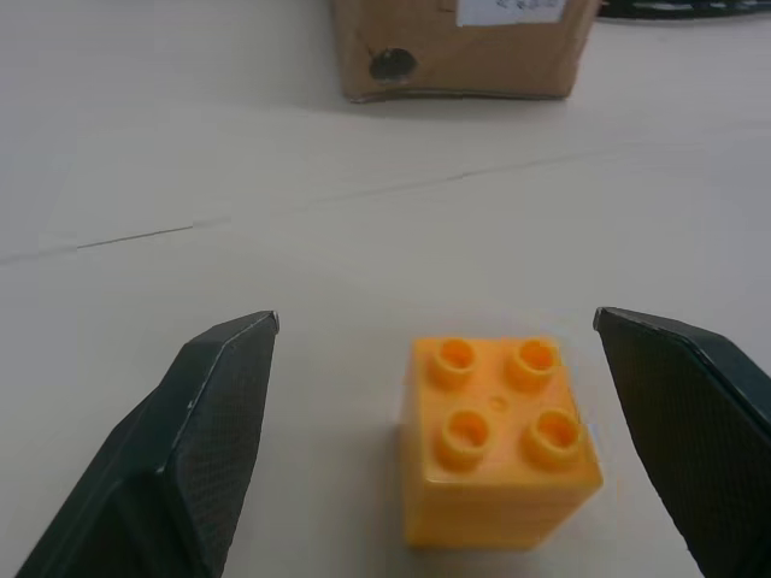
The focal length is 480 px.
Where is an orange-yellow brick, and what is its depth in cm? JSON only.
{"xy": [495, 436], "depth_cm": 8.9}
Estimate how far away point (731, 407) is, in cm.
6.1
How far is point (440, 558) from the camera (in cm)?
10.3
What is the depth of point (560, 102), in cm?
25.5
